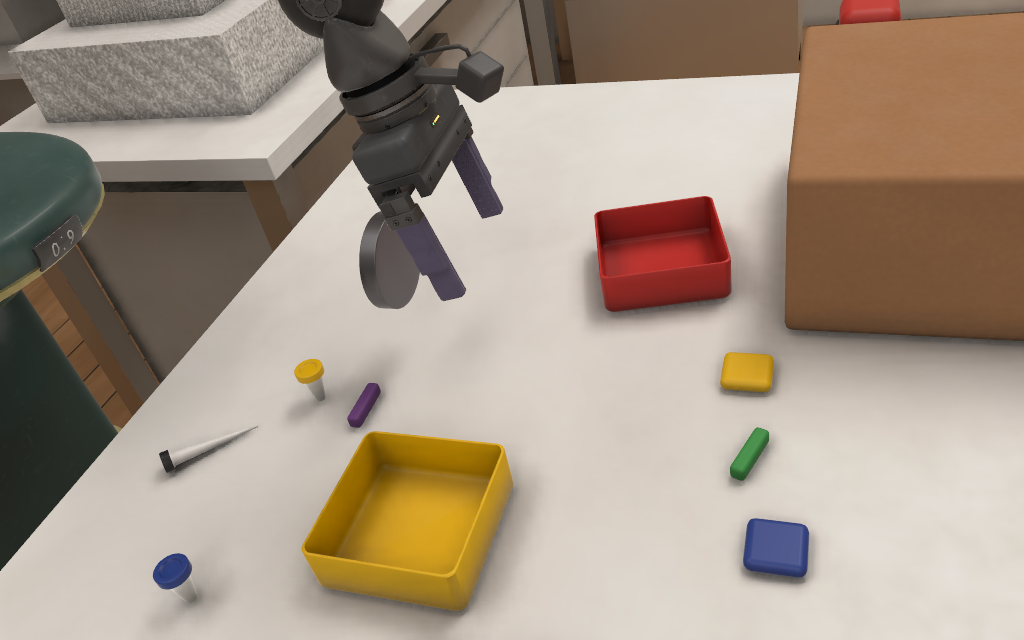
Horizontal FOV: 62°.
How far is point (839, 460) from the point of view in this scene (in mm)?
732

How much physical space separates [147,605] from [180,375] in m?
0.32

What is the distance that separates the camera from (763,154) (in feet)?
3.78

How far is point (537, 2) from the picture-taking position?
258.3 centimetres

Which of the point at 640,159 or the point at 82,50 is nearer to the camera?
the point at 640,159

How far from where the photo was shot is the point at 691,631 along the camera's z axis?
634 mm

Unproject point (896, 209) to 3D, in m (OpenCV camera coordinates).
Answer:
(0.339, -0.097, 0.748)

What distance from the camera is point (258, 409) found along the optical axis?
92.7 cm

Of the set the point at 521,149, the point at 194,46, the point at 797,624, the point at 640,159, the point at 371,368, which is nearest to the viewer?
the point at 797,624

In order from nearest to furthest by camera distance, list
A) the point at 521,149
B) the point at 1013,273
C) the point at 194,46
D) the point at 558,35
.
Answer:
the point at 1013,273 → the point at 521,149 → the point at 194,46 → the point at 558,35

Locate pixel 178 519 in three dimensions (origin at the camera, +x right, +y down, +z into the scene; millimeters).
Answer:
(-322, 193, 820)

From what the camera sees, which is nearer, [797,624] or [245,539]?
[797,624]

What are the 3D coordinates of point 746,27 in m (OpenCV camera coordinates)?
(0.728, -0.908, 2.636)

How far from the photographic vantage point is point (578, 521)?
73.2 centimetres

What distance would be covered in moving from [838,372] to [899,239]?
0.448 ft

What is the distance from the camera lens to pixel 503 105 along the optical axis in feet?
4.70

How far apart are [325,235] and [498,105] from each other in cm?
41.7

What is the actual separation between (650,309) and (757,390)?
0.17m

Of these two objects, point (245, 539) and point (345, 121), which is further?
point (345, 121)

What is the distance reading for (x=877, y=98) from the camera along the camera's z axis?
0.84 m

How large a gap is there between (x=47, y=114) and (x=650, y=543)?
143.7cm

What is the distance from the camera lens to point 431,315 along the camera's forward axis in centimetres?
100.4

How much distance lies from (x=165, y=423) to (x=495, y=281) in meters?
0.41
